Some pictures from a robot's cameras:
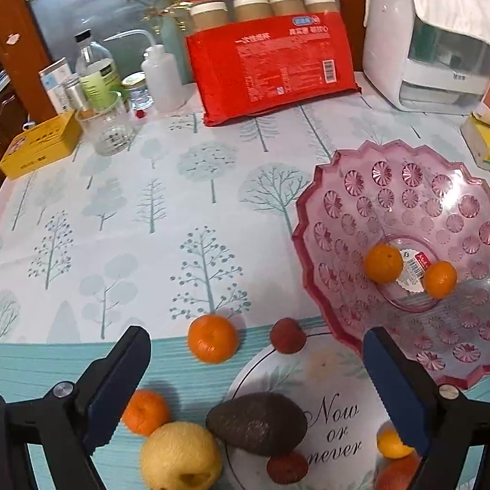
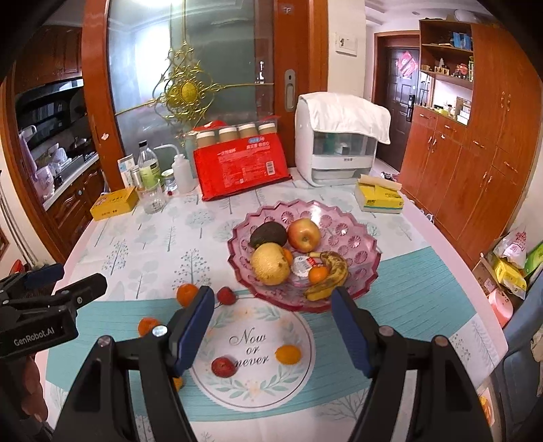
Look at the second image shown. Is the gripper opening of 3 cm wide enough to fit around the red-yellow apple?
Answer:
No.
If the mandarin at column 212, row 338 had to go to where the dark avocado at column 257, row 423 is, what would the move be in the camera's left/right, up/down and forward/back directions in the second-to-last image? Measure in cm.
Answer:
3.8 cm to the right; 5.4 cm down; 4.9 cm back.
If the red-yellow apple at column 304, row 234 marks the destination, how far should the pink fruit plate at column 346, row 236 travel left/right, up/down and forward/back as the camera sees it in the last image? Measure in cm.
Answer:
9.3 cm to the left; 0.6 cm up; 2.4 cm back.
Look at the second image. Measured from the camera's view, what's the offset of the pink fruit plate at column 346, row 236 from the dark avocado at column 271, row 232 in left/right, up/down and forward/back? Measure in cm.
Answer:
15.8 cm to the right; 0.9 cm down; 3.7 cm forward.
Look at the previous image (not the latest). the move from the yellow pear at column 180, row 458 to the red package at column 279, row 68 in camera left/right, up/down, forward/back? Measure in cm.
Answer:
9.3 cm to the right; 43.3 cm up; 21.3 cm forward.
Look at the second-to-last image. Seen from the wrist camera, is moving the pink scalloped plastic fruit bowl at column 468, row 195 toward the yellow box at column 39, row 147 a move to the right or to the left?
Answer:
Left.
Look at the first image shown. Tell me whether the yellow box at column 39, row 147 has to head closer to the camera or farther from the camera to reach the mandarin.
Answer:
Closer.
